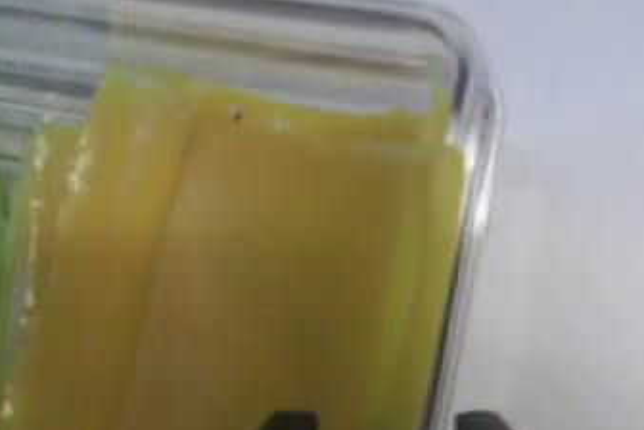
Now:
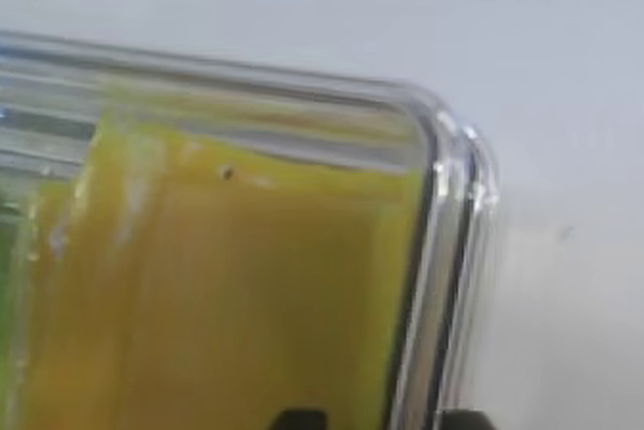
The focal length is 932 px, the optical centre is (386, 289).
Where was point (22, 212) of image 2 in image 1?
[25, 158]
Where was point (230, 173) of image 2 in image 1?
[240, 115]
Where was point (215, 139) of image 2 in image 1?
[224, 84]
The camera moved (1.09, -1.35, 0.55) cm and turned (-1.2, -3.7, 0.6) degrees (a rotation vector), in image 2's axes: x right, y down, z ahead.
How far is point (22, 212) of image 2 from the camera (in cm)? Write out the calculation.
Same point in image 1: (25, 158)
Lens distortion: small
With the camera's turn undone = (25, 158) rotated by (1.2, 3.7, -0.6) degrees = (90, 145)
Disparity in x = 90 − 22 = 68 px
Pixels from centre = 90 − 386 = -296 px
Depth = (focal length × move right − pixels from centre × move ahead) ÷ disparity = (932 × 1.09 − (-296) × 0.55) ÷ 68 = (1015.88 − (-162.8)) ÷ 68 = 1178.68 ÷ 68 = 17.3 cm
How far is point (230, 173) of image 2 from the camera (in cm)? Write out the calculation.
Same point in image 1: (240, 115)
Lens distortion: small
With the camera's turn undone = (240, 115) rotated by (1.2, 3.7, -0.6) degrees = (299, 97)
Disparity in y = 97 − 173 = -76 px
Pixels from centre = 97 − 289 = -192 px
Depth = (focal length × move down − pixels from centre × move ahead) ÷ disparity = (932 × (-1.35) − (-192) × 0.55) ÷ (-76) = (-1258.2 − (-105.6)) ÷ (-76) = -1152.6 ÷ (-76) = 15.2 cm
